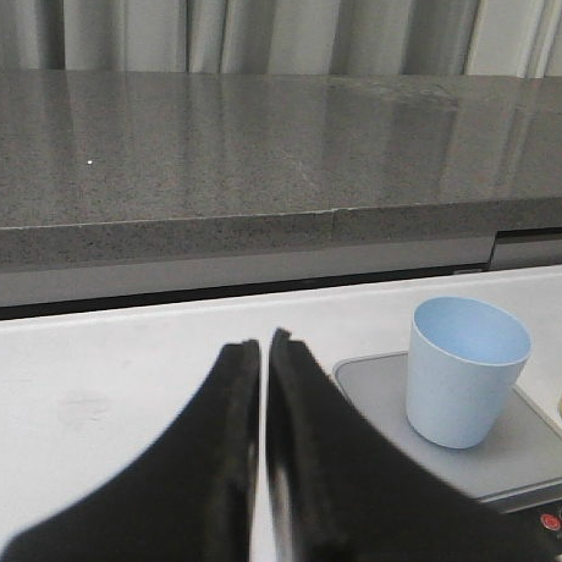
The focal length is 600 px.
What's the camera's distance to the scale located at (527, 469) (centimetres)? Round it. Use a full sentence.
The scale located at (527, 469) lies at roughly 39 cm from the camera.
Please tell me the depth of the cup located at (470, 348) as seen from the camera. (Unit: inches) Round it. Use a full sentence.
The depth of the cup located at (470, 348) is 16 in.
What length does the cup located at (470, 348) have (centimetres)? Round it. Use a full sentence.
The object referred to as the cup located at (470, 348) is roughly 10 cm long.
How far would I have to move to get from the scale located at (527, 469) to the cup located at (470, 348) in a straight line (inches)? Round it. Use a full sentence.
The actual distance between the scale located at (527, 469) and the cup located at (470, 348) is close to 3 in.
